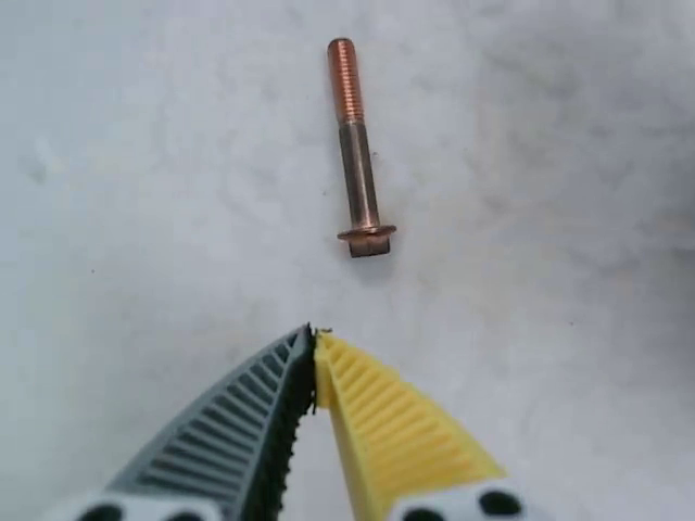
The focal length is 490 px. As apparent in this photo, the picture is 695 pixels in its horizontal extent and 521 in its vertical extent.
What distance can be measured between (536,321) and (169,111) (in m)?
0.16

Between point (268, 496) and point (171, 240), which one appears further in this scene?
point (171, 240)

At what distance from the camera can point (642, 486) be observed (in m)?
0.17

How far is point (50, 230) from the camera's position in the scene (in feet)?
0.71

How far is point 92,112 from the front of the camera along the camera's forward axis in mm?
209

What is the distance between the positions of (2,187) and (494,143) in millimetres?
214

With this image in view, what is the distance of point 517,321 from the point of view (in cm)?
17.6

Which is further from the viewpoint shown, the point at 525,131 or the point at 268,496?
the point at 525,131

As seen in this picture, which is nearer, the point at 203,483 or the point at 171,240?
the point at 203,483

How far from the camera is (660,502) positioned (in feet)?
0.56

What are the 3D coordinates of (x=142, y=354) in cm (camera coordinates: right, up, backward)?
(-8.9, -3.9, -21.2)

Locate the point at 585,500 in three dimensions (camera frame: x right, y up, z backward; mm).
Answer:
(85, -86, -177)

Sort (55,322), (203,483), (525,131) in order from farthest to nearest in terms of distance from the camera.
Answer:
1. (55,322)
2. (525,131)
3. (203,483)

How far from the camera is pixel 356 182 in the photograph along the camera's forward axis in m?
0.17

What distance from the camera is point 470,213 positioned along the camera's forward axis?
176 mm

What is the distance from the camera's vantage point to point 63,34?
209 millimetres

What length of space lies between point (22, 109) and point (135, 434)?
0.15 meters

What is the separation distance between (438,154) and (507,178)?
2.6cm

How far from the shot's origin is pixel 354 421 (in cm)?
9.8

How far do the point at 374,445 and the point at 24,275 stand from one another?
7.95 inches

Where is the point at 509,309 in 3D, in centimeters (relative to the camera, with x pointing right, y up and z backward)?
(5.8, -1.7, -17.6)

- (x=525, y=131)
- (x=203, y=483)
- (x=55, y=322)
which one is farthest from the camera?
(x=55, y=322)

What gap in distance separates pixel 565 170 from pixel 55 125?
0.682 ft
